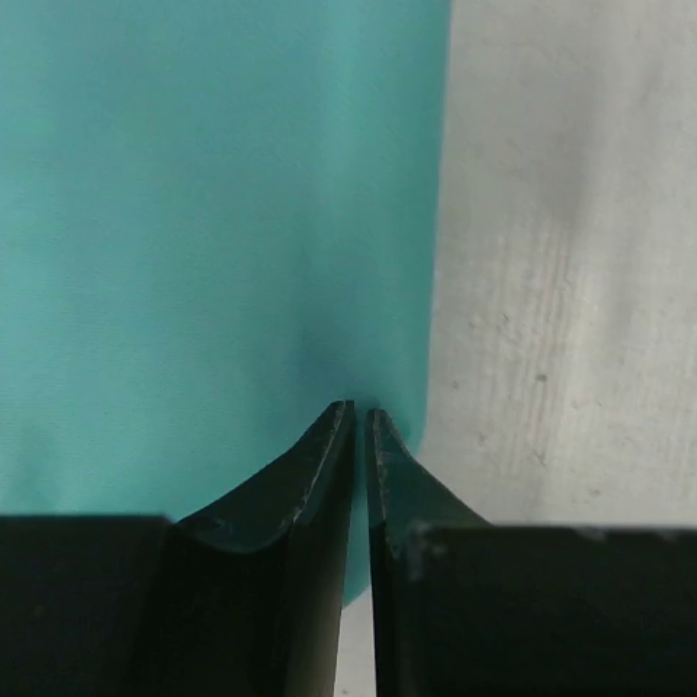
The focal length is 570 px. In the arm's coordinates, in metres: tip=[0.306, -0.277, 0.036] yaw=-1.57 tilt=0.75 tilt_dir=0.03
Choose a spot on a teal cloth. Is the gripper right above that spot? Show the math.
Teal cloth: pixel (174, 196)
Where the gripper would land: (361, 410)
Error right in the image ≈ -0.051 m
Error up in the image ≈ 0.059 m
Image right, in the arm's axes = (cos(yaw), sin(yaw)) = (cos(-1.57), sin(-1.57)) = (0.001, -1.000)
Image up, in the arm's axes = (-sin(yaw), cos(yaw)) = (1.000, 0.001)
Move = error right · image right + error up · image up = -0.051 · (0.001, -1.000) + 0.059 · (1.000, 0.001) = (0.059, 0.051) m
New position = tip + move = (0.306, -0.277) + (0.059, 0.051) = (0.365, -0.226) m
Length of the move = √(0.059² + 0.051²) = 0.078 m
Lined up (within 0.02 m)? 0.078 ≥ 0.02, so no
